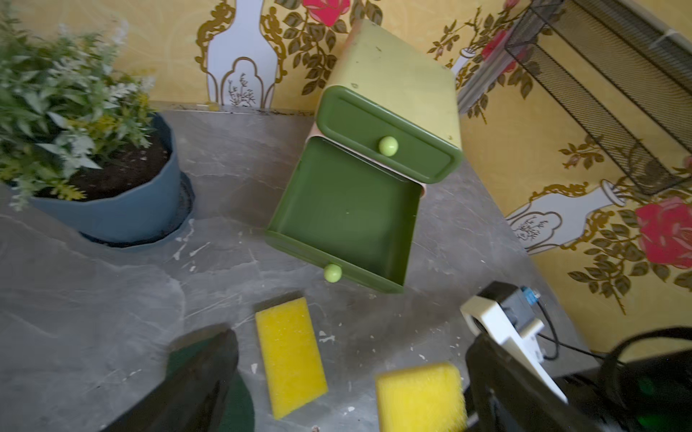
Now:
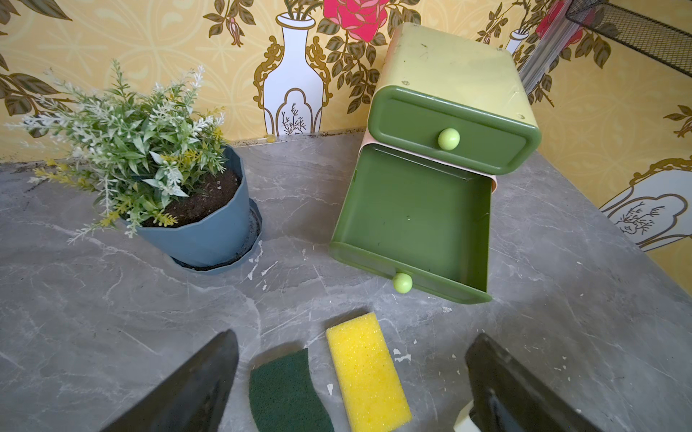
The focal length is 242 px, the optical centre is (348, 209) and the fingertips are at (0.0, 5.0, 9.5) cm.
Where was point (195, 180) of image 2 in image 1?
[112, 150]
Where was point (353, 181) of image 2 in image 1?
[297, 170]
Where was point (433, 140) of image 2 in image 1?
[374, 144]
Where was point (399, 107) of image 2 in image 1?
[346, 108]
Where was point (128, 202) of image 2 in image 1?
[15, 167]
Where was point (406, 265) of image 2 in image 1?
[337, 258]
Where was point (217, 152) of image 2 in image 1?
[141, 122]
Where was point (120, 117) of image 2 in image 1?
[5, 65]
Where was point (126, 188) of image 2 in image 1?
[12, 148]
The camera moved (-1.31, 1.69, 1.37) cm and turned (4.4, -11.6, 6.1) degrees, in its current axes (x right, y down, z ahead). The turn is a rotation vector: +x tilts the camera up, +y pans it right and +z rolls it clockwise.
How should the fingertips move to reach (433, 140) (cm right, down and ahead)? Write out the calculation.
Match in image 1: (374, 144)
Lens distortion: small
Corrected for the turn = (374, 144) rotated by (-4.4, 11.6, -6.1) degrees = (418, 156)
Disparity in y = 156 − 140 = 16 px
Pixels from centre = 156 − 209 = -53 px
Depth = (focal length × move down − pixels from centre × move ahead) / disparity = (242 × 1.69 − (-53) × 1.37) / 16 = (408.98 − (-72.61)) / 16 = 481.59 / 16 = 30.1 cm
Right of the camera ≈ 10.6 cm
Down from the camera ≈ -8.0 cm
Offset = (right, down, depth) − fingertips = (10.6, -8.0, 30.1) − (0.0, 5.0, 9.5) = (10.6, -13.0, 20.6) cm
Between the fingers? no
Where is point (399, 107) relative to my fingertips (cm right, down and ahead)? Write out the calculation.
Match in image 1: (346, 108)
Lens distortion: small
Corrected for the turn = (346, 108) rotated by (-4.4, 11.6, -6.1) degrees = (385, 126)
Disparity in y = 126 − 107 = 19 px
Pixels from centre = 126 − 209 = -83 px
Depth = (focal length × move down − pixels from centre × move ahead) / disparity = (242 × 1.69 − (-83) × 1.37) / 19 = (408.98 − (-113.71)) / 19 = 522.69 / 19 = 27.5 cm
Right of the camera ≈ 5.8 cm
Down from the camera ≈ -10.8 cm
Offset = (right, down, depth) − fingertips = (5.8, -10.8, 27.5) − (0.0, 5.0, 9.5) = (5.8, -15.8, 18.0) cm
Between the fingers? no
